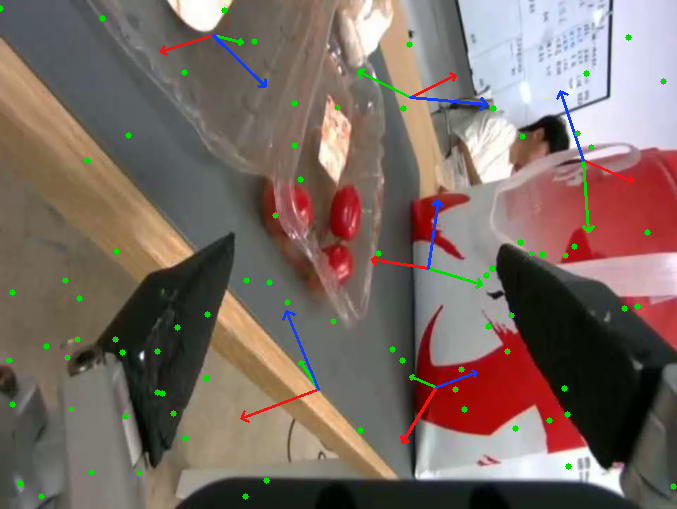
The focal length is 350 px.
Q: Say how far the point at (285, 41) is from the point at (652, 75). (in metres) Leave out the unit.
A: 3.343
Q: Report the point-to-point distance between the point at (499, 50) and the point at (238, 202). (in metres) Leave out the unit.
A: 3.203
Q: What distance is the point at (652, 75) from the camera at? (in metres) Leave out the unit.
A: 2.468
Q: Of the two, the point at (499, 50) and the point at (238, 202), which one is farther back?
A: point at (499, 50)
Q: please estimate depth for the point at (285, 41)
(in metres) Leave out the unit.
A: 0.236
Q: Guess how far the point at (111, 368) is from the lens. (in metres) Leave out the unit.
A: 0.070
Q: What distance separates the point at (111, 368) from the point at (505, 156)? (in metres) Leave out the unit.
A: 2.424
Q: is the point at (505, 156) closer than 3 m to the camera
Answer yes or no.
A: Yes
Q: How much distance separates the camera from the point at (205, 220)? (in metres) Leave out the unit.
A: 0.159
